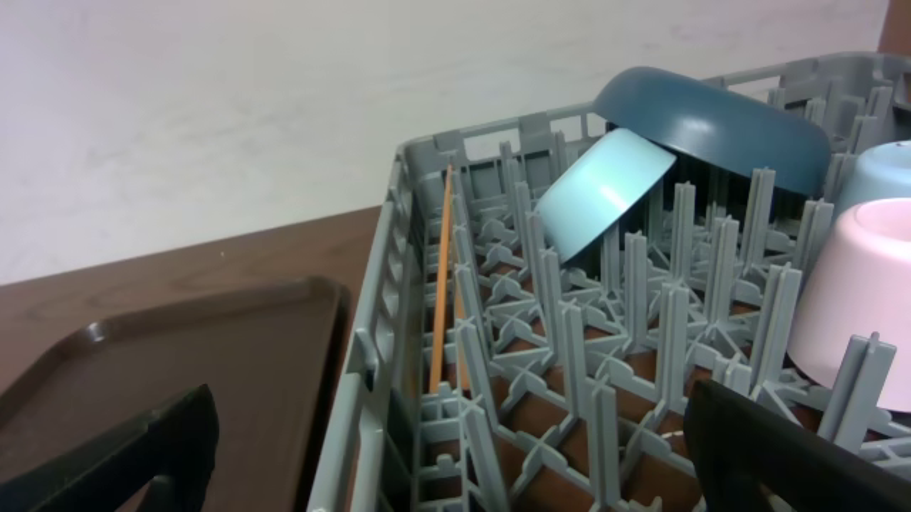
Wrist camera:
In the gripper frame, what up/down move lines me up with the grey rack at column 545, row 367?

Down 12.4 centimetres

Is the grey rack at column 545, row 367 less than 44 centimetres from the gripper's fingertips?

Yes

